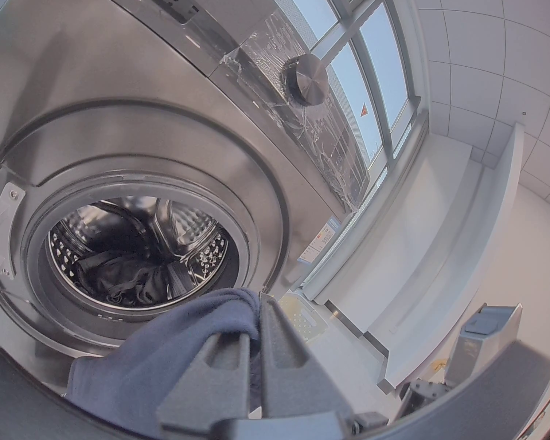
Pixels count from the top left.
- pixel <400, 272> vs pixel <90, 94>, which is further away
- pixel <400, 272>
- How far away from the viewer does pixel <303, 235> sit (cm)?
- 34 centimetres
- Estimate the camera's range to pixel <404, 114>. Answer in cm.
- 194 centimetres
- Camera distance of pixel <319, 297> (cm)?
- 215 centimetres
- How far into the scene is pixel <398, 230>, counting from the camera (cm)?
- 211 centimetres
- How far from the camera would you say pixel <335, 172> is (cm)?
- 29 centimetres
